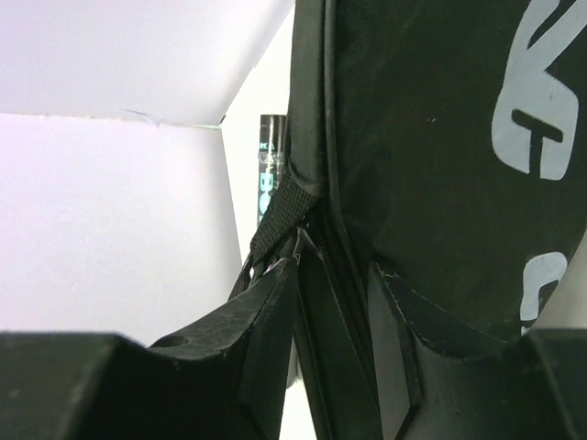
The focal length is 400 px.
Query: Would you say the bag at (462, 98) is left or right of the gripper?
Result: right
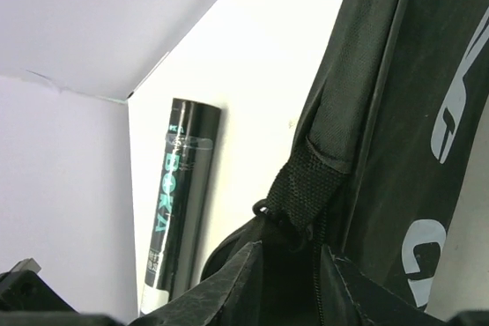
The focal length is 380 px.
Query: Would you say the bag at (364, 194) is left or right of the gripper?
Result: right
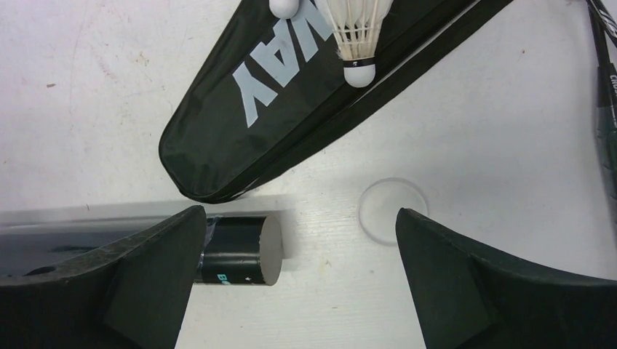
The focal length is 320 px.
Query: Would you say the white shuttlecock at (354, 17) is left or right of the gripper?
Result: right
